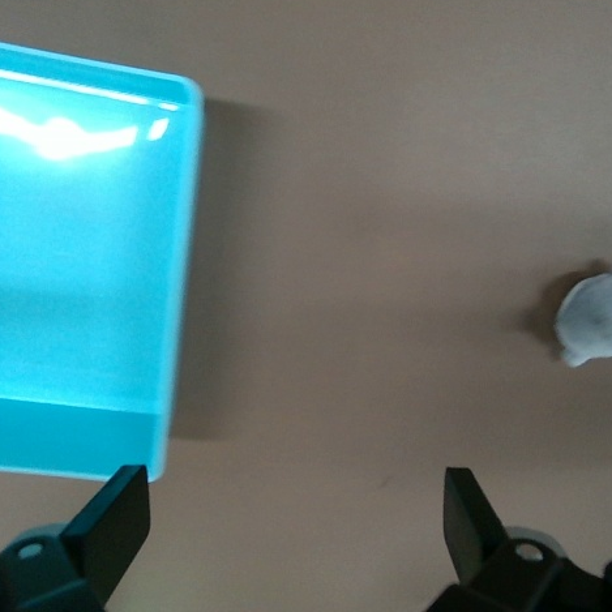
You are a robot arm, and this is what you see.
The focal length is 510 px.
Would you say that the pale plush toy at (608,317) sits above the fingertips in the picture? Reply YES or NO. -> YES.
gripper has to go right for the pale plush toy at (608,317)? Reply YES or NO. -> YES
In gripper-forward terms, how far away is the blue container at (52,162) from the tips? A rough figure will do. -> Roughly 29 cm ahead of the tips.
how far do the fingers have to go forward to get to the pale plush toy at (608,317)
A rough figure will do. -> 32 cm or so.
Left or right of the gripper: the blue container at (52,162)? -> Left, as far as I can tell.
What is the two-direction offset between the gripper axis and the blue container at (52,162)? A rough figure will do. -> The gripper should go 23 cm to the left and 16 cm up.
